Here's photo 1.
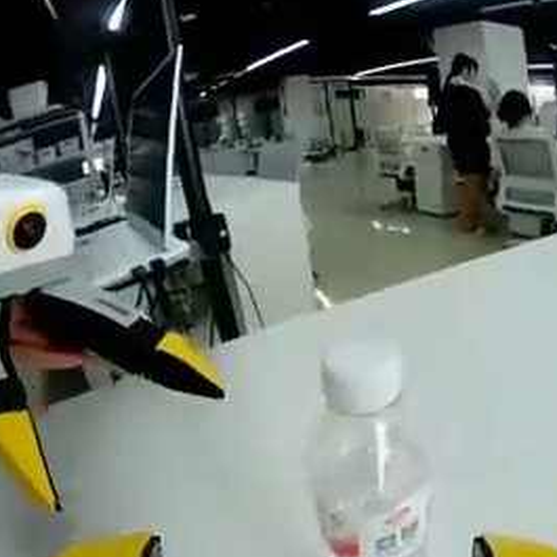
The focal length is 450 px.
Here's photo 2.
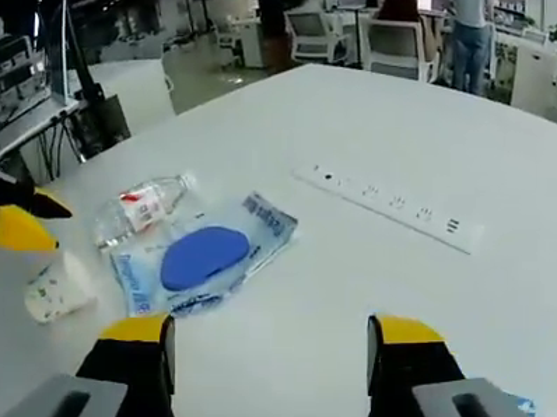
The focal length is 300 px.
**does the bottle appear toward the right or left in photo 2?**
left

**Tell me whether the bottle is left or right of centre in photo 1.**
right

